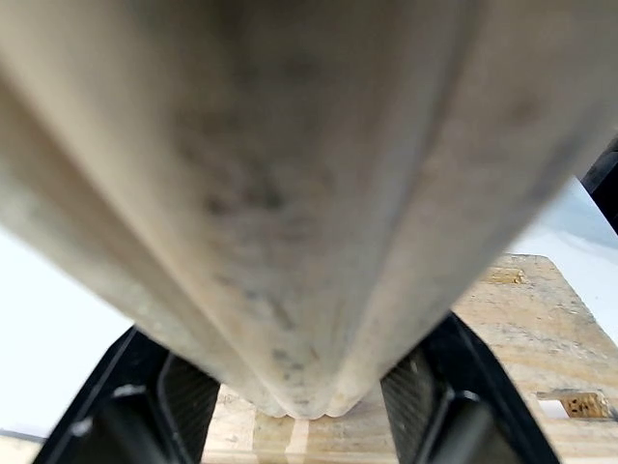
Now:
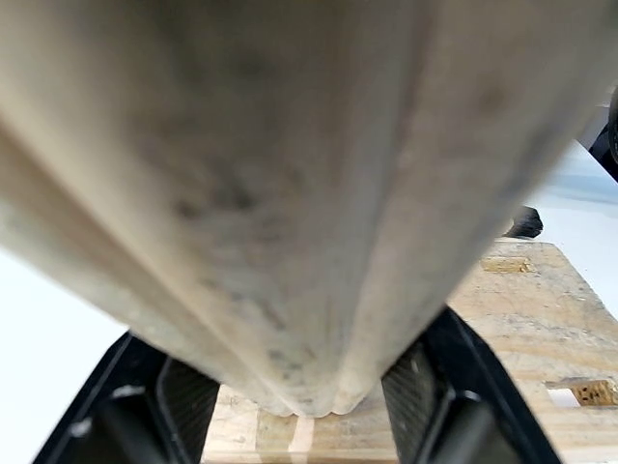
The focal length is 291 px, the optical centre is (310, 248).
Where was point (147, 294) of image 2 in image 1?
moved
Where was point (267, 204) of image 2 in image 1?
moved
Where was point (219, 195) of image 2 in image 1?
moved
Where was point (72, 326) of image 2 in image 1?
[14, 292]
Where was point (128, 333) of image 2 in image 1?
on the gripper
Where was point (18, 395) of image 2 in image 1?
out of view
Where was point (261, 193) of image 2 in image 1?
moved
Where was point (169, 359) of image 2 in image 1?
on the gripper
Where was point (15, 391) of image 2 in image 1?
out of view
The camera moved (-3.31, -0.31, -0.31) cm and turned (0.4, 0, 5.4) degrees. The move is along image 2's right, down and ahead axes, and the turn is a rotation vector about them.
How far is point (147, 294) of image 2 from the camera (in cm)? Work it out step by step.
Same point in image 1: it moved, so can't triangulate
Depth ~ 4.8 cm
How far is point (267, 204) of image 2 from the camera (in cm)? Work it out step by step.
Same point in image 1: it moved, so can't triangulate
Depth ~ 3.6 cm
